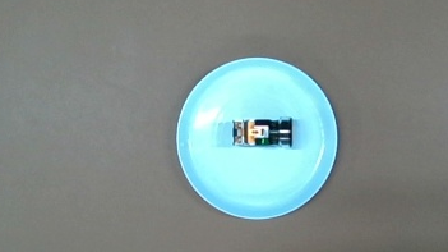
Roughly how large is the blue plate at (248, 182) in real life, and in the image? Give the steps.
True size ≈ 18.7 cm
Opposite edges: (221, 66), (293, 210)
Size in the image = √((293 - 221)² + (210 - 66)²) = 161 px
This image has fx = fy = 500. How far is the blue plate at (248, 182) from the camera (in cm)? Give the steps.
Distance from the camera = focal length × true size / size in the image = 500 × 18.7 / 161 = 58.1 cm
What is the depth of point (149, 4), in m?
0.578
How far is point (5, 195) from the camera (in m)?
0.585
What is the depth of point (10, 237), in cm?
58.8
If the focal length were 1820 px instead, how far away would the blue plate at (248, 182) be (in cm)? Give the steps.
Distance from the camera = focal length × true size / size in the image = 1820 × 18.7 / 161 = 211.4 cm
